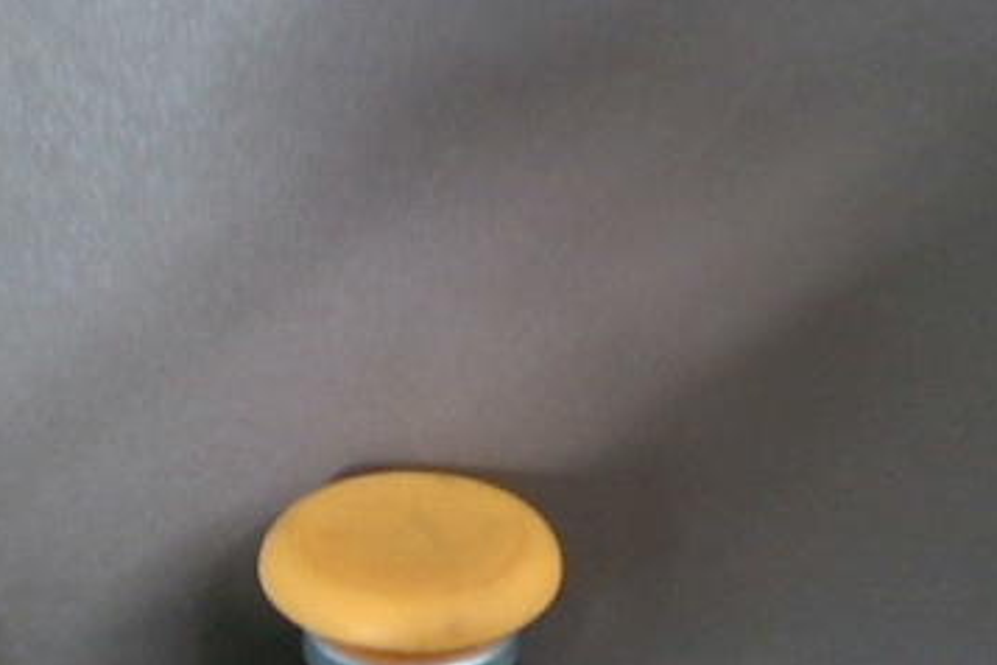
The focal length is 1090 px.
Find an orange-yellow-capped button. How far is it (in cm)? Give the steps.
Location: (411, 565)
Opposite edges: (261, 565), (559, 565)
Size in pixels = 559 - 261 = 298 px
Real size ≈ 4.0 cm
Depth = focal length · real size / size in pixels = 1090 · 4.0 / 298 = 14.6 cm
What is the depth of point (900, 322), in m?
0.148
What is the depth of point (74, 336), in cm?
15.3
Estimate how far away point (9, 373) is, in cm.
15.5
